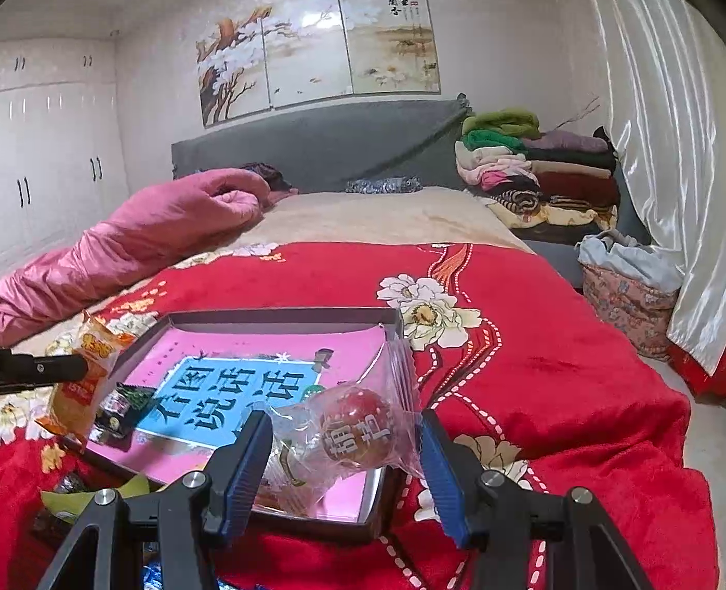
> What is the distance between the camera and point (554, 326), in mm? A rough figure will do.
around 296mm
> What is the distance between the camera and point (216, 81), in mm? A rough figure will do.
around 1961mm
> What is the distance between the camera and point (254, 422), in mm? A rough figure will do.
around 101mm
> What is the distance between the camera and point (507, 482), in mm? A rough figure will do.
around 68mm
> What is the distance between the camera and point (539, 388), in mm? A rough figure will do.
around 213mm
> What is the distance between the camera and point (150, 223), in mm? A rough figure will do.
around 696mm
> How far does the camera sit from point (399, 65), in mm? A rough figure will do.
around 1848mm
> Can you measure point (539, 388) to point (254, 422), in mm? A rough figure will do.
around 210mm
